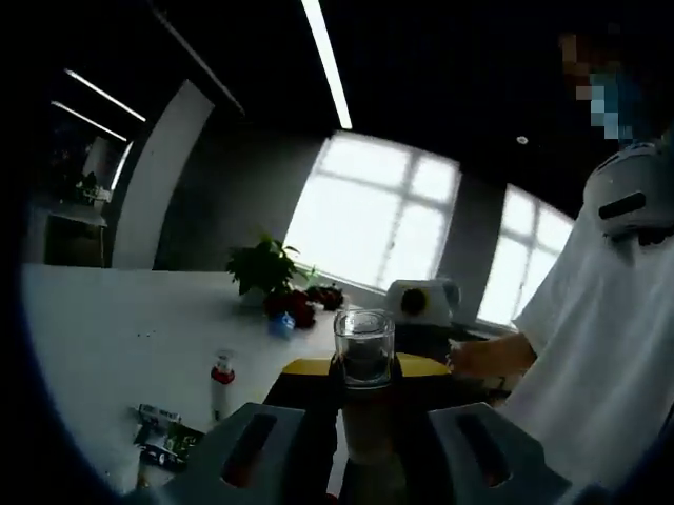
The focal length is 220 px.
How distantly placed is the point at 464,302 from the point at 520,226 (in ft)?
3.951

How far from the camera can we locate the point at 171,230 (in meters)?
2.372

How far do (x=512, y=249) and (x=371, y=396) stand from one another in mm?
2767

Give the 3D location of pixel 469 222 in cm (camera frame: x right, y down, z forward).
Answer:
(121.8, -40.6, 224.0)

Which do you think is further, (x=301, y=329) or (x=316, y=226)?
(x=316, y=226)

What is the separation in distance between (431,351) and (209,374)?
0.523 meters

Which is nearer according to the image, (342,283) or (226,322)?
(226,322)

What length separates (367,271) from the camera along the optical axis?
7.742 feet

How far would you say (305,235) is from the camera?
2.403m

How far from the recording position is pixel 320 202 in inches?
94.78

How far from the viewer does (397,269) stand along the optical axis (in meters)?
2.337

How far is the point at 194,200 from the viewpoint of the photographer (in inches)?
94.77

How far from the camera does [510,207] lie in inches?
87.02

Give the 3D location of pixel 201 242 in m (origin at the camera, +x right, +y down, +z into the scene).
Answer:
(-2.073, -0.218, 2.389)

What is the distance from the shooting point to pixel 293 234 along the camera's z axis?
7.908ft

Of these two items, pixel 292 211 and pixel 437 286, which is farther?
pixel 292 211

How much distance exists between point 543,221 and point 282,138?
141.00 inches

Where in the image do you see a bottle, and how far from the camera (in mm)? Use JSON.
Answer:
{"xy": [364, 358], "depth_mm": 101}
